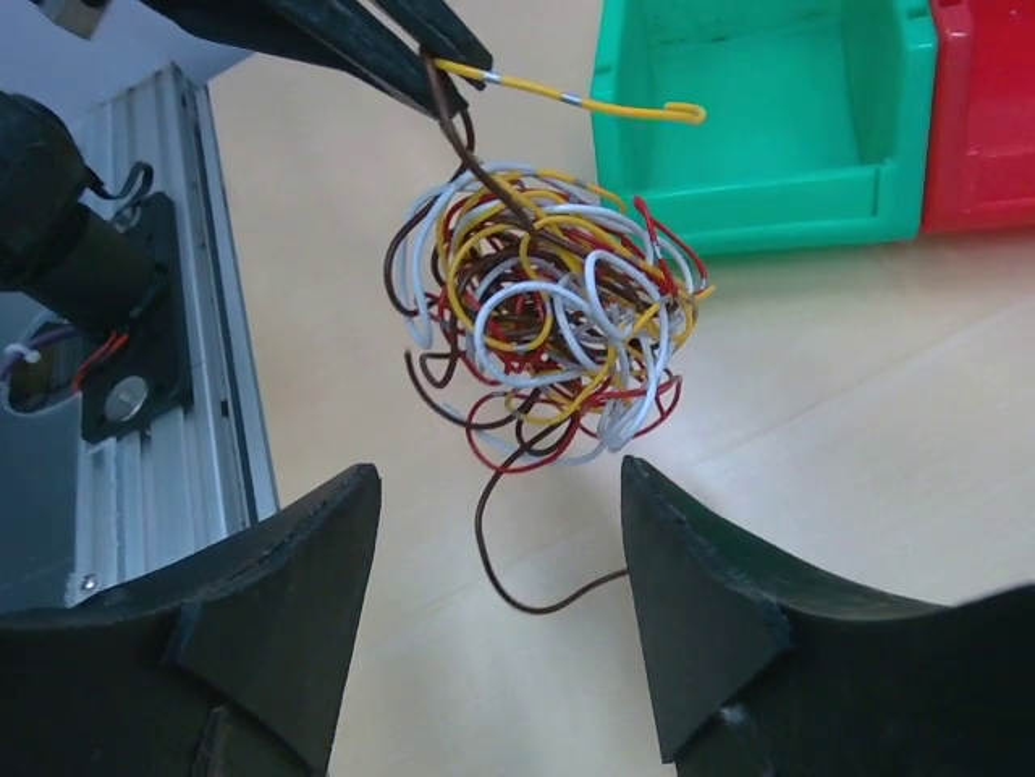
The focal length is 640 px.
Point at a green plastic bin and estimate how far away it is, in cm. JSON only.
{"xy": [806, 154], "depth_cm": 30.2}
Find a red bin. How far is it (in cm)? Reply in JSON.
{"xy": [961, 133], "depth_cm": 21.9}
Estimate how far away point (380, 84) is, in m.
0.11
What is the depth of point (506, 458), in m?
0.28
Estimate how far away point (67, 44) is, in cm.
53.7
